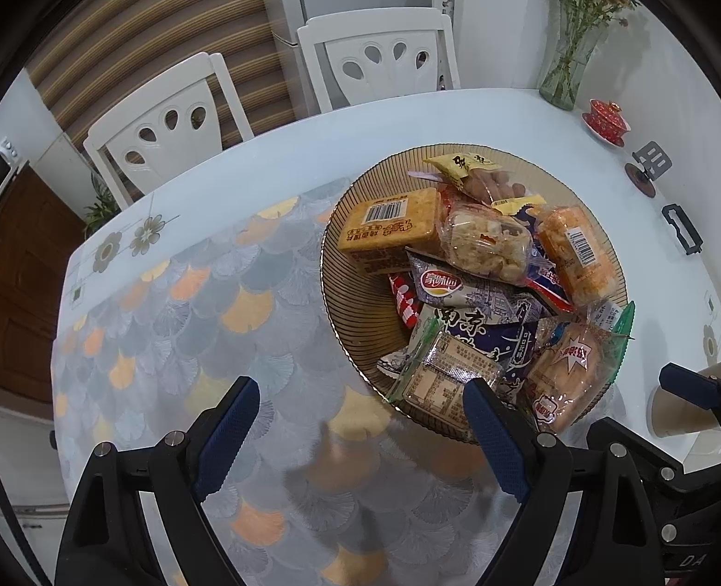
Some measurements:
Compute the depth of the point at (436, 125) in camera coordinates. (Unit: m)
The depth is 0.384 m.

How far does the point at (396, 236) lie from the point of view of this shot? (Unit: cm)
18.2 cm.

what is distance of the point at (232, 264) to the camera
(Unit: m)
The camera is 0.288 m from the point at (232, 264).

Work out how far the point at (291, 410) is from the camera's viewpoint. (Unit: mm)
Approximately 223 mm.

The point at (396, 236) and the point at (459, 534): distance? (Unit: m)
Straight line: 0.247 m.

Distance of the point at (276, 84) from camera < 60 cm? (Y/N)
N

